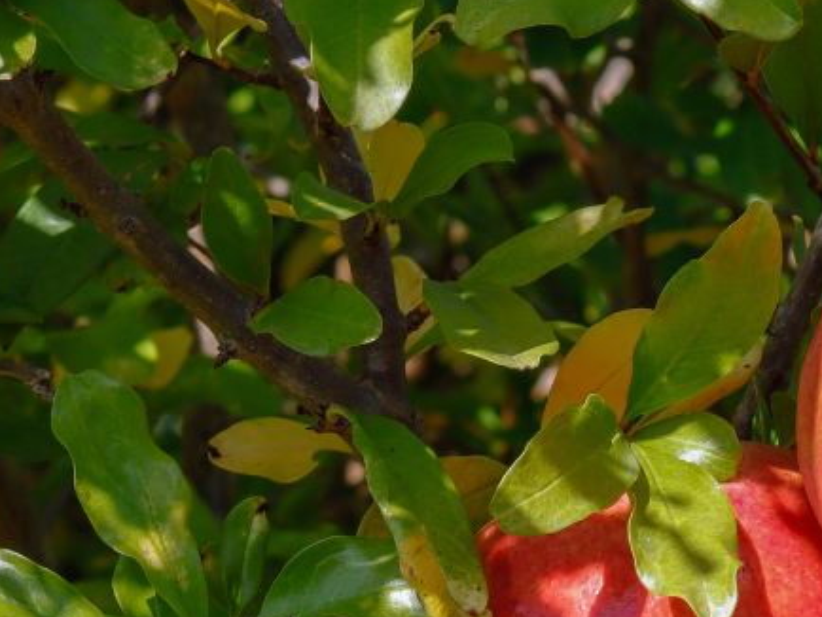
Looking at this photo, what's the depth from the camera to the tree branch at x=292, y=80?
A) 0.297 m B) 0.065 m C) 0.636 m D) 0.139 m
C

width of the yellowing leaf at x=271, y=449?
0.012 m.

